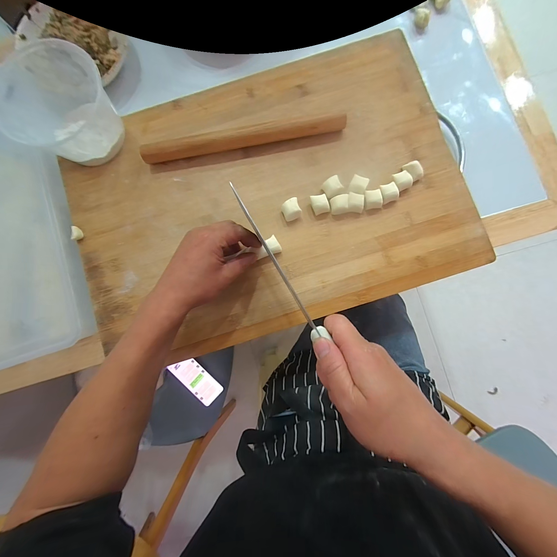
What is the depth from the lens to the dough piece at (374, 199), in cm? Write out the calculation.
Edges: (373, 189), (373, 209)
Actual size across the line of sight ~ 2.8 cm
Apparent size = 209 - 189 = 20 px
Focal length ~ 240 px
Depth = focal length * actual size / apparent size = 240 * 2.8 / 20 = 33.6 cm
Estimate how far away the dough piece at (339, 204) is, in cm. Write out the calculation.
Edges: (339, 194), (339, 214)
Actual size across the line of sight ~ 2.9 cm
Apparent size = 214 - 194 = 20 px
Depth = focal length * actual size / apparent size = 240 * 2.9 / 20 = 34.8 cm
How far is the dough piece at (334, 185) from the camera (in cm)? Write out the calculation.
Edges: (323, 192), (341, 182)
Actual size across the line of sight ~ 3.0 cm
Apparent size = sqrt((341 - 323)**2 + (192 - 182)**2) = 21 px
Depth = focal length * actual size / apparent size = 240 * 3.0 / 21 = 34.3 cm
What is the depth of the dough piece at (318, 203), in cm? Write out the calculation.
Edges: (317, 195), (322, 214)
Actual size across the line of sight ~ 2.9 cm
Apparent size = sqrt((322 - 317)**2 + (214 - 195)**2) = 20 px
Depth = focal length * actual size / apparent size = 240 * 2.9 / 20 = 34.8 cm
